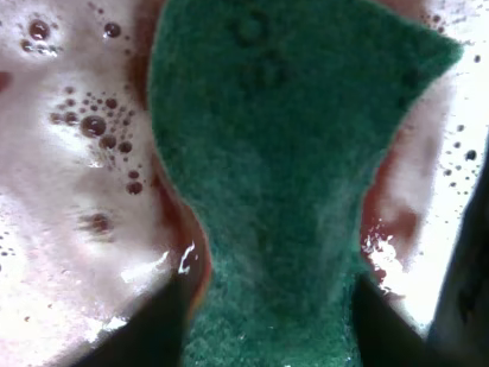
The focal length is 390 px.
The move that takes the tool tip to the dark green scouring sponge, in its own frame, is 0.6 centimeters to the right, 5.2 centimeters up and 1.0 centimeters forward.
